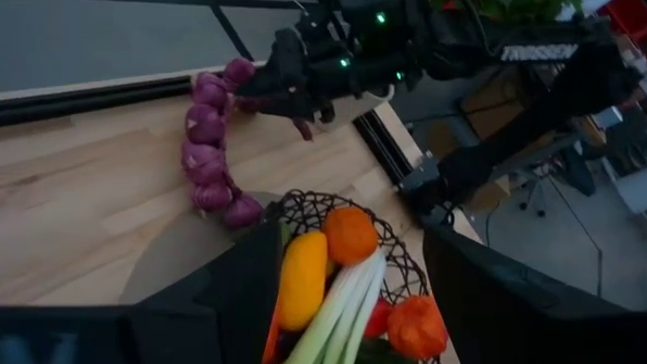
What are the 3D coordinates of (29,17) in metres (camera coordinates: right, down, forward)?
(-1.110, -0.620, 1.315)

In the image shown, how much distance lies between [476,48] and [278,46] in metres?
0.214

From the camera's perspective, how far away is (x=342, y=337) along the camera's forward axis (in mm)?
382

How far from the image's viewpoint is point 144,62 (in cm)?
155.0

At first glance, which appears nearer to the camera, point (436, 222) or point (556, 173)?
point (436, 222)

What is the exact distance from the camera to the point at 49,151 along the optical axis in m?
0.380

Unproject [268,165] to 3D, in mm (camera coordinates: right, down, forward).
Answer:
(-88, -26, 564)

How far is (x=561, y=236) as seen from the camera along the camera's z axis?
372.6 cm

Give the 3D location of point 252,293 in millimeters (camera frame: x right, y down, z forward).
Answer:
(-15, 24, 76)

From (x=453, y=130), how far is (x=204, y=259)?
7.124 ft

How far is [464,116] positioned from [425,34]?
2.176m

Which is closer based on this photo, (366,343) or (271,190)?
(366,343)

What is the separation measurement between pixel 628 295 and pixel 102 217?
17.492ft

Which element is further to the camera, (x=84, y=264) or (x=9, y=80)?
(x=9, y=80)

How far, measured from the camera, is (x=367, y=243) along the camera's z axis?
0.435 meters

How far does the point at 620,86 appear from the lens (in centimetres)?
43.6

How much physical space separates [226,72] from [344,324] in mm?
394

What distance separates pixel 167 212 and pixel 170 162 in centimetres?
7.1

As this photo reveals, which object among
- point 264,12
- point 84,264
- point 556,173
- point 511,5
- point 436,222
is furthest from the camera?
point 556,173

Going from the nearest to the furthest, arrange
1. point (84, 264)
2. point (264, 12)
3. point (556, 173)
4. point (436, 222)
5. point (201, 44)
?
point (84, 264) → point (436, 222) → point (201, 44) → point (264, 12) → point (556, 173)

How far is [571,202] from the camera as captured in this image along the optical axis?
13.822 feet

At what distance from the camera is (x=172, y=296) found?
0.206ft

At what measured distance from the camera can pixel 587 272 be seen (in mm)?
3717
